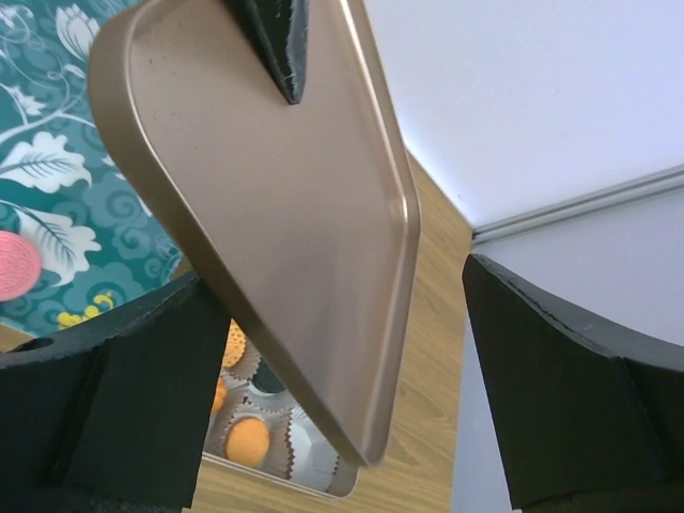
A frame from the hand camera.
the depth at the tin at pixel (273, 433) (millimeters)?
The distance from the camera to the tin at pixel (273, 433) comes out to 351 mm.
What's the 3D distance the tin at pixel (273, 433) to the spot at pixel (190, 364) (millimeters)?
The segment joining the tin at pixel (273, 433) and the spot at pixel (190, 364) has a length of 273 mm.
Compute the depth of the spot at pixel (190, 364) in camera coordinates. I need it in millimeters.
The z-distance from the camera to the spot at pixel (190, 364) is 107 mm.
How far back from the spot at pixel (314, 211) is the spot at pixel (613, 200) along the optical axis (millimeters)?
Seen from the camera, the spot at pixel (613, 200) lies further off than the spot at pixel (314, 211) by about 530 mm.
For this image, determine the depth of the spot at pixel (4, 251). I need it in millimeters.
The scene depth at the spot at pixel (4, 251) is 255 mm.
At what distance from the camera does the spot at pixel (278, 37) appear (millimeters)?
In camera coordinates, the spot at pixel (278, 37) has a depth of 137 mm.
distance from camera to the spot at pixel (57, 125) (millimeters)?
In this image, the depth of the spot at pixel (57, 125) is roughly 302 mm.
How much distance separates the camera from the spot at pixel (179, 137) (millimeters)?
From the viewpoint of this photo, the spot at pixel (179, 137) is 104 mm away.
